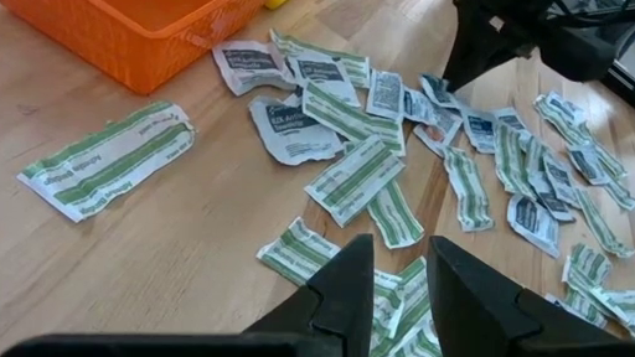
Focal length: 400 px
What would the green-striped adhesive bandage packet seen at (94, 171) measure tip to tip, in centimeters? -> about 8.1 centimeters
